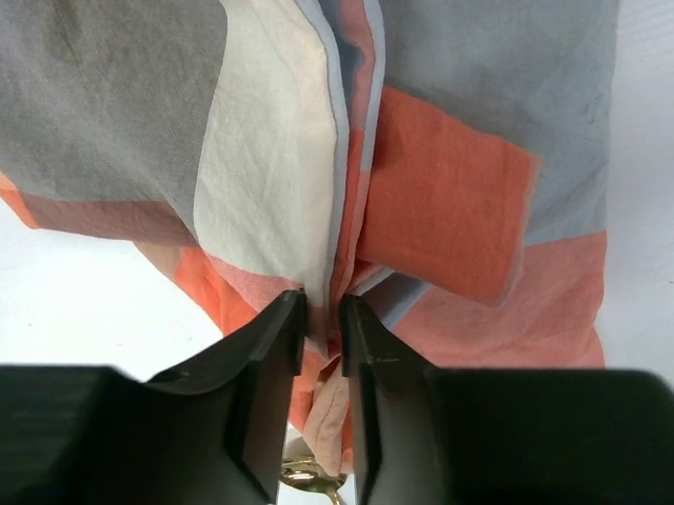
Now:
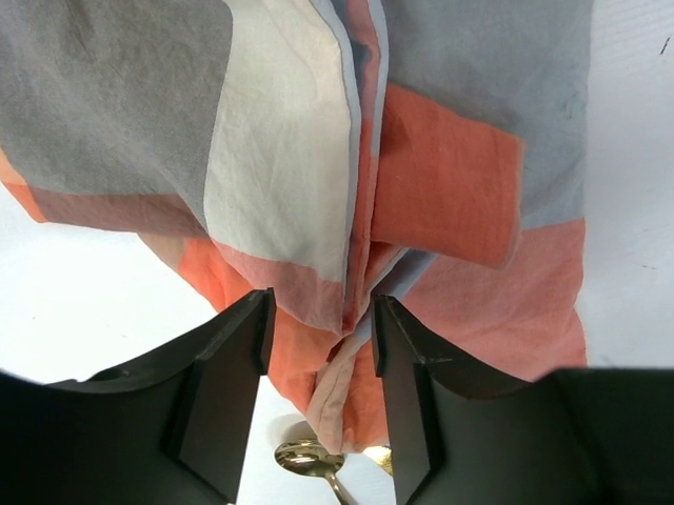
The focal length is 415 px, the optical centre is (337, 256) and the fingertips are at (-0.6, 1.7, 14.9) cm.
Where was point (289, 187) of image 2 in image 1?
[283, 200]
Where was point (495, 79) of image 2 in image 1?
[510, 80]
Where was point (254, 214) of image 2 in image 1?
[246, 227]
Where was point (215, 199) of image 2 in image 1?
[205, 211]
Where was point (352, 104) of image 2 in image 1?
[338, 115]
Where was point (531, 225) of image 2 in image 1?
[547, 238]
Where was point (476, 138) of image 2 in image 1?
[482, 153]
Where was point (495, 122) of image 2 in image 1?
[509, 128]
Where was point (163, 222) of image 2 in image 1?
[157, 230]
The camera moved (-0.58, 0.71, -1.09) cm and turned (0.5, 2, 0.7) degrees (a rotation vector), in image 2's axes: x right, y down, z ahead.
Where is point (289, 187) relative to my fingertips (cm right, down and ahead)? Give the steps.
In image 1: (283, 200)
Lens distortion: small
With the camera's turn undone = (283, 200) rotated by (-0.5, -2, -0.7) degrees = (268, 204)
Disparity in x = 268 - 289 = -21 px
Pixels from centre = 268 - 337 = -69 px
Depth = (focal length * move right - pixels from centre * move ahead) / disparity = (415 * (-0.58) - (-69) * (-1.09)) / (-21) = (-240.7 - 75.21) / (-21) = -315.91 / (-21) = 15.0 cm
Right of the camera = (x - centre x) * depth / focal length = (289 - 337) * 15.0 / 415 = -1.7 cm
Down from the camera = (y - centre y) * depth / focal length = (187 - 256) * 15.0 / 415 = -2.5 cm
From the fingertips = (right, down, depth) - fingertips = (-1.7, -2.5, 15.0) - (-0.6, 1.7, 14.9) = (-1.1, -4.2, 0.1) cm
Between the fingers? no
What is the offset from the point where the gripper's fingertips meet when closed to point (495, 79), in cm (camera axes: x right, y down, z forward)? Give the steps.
In image 1: (510, 80)
Lens distortion: small
With the camera's turn undone = (510, 80) rotated by (-0.5, -2, -0.7) degrees = (491, 85)
Disparity in y = 85 - 79 = 6 px, too small to triangulate
Depth ~ 16.4 cm
Right of the camera = (x - centre x) * depth / focal length = (495 - 337) * 16.4 / 415 = 6.2 cm
Down from the camera = (y - centre y) * depth / focal length = (79 - 256) * 16.4 / 415 = -7.0 cm
From the fingertips = (right, down, depth) - fingertips = (6.2, -7.0, 16.4) - (-0.6, 1.7, 14.9) = (6.8, -8.7, 1.5) cm
Between the fingers? no
